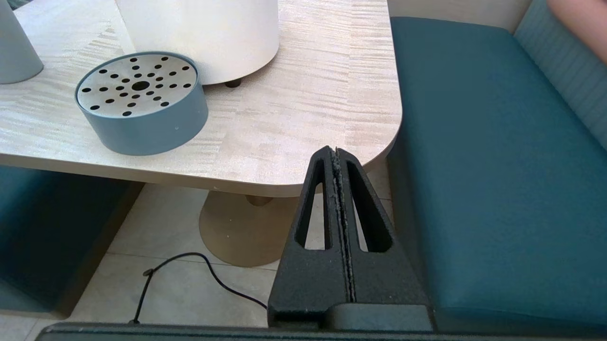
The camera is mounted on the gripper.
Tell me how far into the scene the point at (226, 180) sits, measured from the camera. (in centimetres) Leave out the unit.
29.9
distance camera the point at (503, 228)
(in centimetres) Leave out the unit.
62.7
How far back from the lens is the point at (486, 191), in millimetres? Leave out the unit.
685
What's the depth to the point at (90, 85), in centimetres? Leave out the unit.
31.4
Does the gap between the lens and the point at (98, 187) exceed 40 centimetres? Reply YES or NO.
YES
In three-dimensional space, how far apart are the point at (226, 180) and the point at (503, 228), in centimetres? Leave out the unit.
59.9
